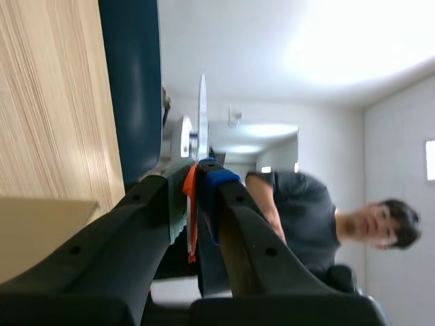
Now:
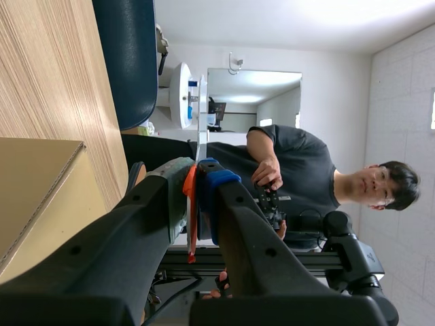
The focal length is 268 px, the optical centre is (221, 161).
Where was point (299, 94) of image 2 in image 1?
[296, 145]
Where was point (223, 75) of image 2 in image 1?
[223, 127]
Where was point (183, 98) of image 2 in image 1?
[184, 149]
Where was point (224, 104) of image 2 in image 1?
[224, 154]
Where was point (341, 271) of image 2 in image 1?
out of view
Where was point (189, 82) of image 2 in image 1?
[191, 134]
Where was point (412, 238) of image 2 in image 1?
[425, 295]
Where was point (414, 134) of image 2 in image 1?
[412, 184]
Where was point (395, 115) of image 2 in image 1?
[391, 165]
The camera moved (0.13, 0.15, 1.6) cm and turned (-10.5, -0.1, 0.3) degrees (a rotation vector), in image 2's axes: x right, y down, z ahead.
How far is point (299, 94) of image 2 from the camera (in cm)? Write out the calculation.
Same point in image 1: (296, 145)
Lens distortion: small
With the camera's turn undone = (296, 145) rotated by (10.5, 0.1, -0.3) degrees = (298, 94)
Disparity in x = 298 − 299 = -1 px, too small to triangulate
Depth ≈ 260.7 cm
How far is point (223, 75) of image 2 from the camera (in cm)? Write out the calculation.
Same point in image 1: (223, 127)
Lens distortion: small
With the camera's turn undone = (223, 127) rotated by (10.5, 0.1, -0.3) degrees = (223, 75)
Disparity in x = 223 − 223 = 0 px, too small to triangulate
Depth ≈ 258.0 cm
